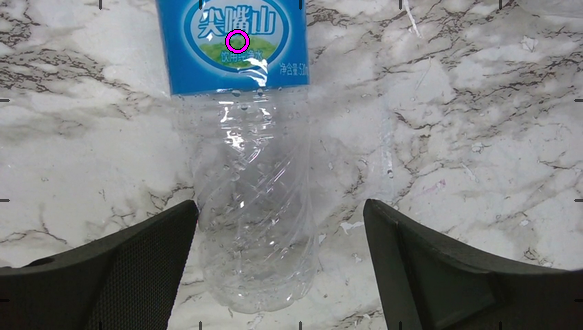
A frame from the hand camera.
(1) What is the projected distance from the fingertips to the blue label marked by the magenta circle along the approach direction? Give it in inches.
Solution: about 0.9 inches
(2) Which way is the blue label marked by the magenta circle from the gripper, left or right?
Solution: left
